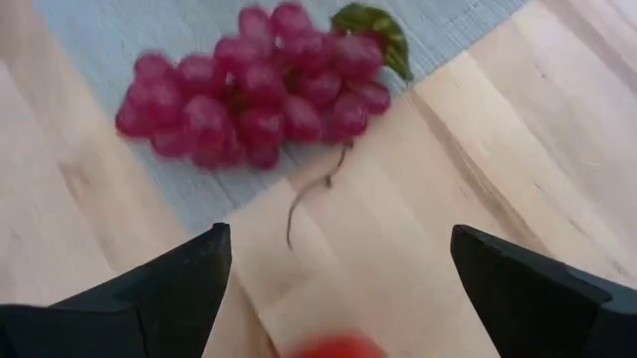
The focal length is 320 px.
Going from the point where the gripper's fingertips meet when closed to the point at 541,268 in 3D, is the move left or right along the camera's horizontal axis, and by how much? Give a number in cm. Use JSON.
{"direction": "right", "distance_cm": 4.0}

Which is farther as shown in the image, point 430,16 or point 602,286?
point 430,16

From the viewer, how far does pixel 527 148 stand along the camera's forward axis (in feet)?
0.620

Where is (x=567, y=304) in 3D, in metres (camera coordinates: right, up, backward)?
(0.049, -0.024, -0.063)

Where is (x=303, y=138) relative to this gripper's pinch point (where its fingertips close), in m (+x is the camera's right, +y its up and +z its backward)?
(-0.017, 0.038, -0.041)

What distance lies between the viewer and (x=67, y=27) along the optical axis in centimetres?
17.3

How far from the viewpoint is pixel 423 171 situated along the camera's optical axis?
17.8cm

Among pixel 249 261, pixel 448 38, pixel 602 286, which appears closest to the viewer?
pixel 602 286

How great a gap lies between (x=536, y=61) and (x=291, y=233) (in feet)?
0.625

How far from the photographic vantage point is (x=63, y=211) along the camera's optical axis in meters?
0.151

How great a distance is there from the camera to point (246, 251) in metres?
0.156

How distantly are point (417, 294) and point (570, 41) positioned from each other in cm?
19.7

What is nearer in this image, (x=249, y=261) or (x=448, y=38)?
(x=249, y=261)

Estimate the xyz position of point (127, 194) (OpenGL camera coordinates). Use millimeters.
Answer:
(-92, -6, -156)

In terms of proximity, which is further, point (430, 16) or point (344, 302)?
point (430, 16)

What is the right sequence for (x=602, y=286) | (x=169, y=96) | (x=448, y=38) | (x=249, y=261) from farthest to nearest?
1. (x=448, y=38)
2. (x=249, y=261)
3. (x=169, y=96)
4. (x=602, y=286)

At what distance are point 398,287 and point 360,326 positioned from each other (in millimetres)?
27

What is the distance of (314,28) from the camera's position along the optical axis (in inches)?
5.81

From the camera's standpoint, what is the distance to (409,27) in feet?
0.652

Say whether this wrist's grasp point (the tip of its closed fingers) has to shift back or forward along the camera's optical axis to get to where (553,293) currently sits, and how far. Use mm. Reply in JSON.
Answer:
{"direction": "back", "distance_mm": 43}

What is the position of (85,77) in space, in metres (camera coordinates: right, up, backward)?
(-0.121, 0.055, -0.168)

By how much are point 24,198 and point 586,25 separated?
346 millimetres

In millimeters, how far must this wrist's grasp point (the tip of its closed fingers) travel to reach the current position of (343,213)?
58

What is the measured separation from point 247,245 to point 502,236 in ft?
0.444

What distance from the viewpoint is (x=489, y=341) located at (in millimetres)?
159

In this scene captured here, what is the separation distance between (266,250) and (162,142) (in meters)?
0.068

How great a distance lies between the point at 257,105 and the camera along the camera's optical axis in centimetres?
13.7
